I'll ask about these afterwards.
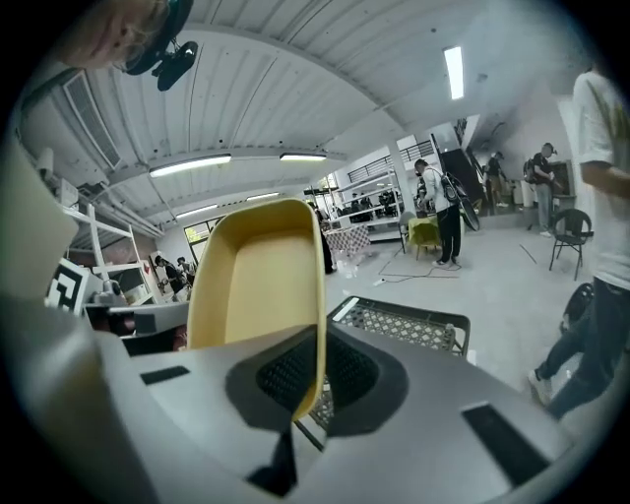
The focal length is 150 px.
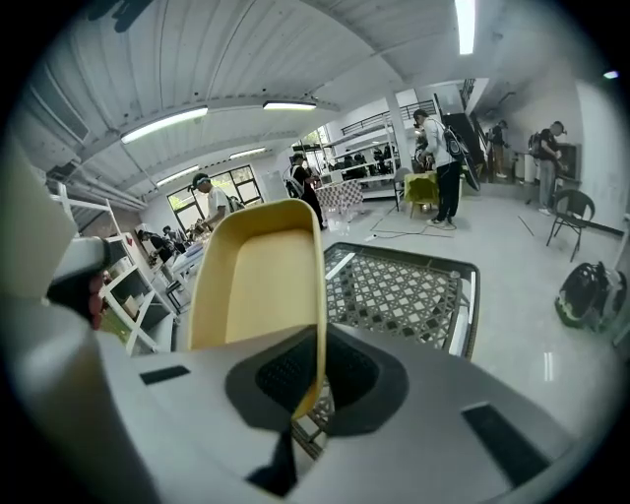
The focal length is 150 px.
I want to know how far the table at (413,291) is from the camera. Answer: 0.39 m.
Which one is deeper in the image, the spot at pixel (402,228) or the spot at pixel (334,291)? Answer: The spot at pixel (402,228).
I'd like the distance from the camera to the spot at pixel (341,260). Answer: 0.65 m.
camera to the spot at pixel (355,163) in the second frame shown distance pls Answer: 3.88 m.
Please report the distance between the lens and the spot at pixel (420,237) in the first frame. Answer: 2.24 m.
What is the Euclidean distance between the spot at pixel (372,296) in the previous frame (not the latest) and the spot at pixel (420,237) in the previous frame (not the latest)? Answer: 1.36 m.
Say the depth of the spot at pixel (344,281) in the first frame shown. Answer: 2.61 m.
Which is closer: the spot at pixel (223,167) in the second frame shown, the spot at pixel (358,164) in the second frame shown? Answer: The spot at pixel (358,164) in the second frame shown.
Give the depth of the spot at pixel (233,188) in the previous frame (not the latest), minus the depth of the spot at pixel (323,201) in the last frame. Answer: 0.54 m.
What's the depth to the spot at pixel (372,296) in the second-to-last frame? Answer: 1.87 m.
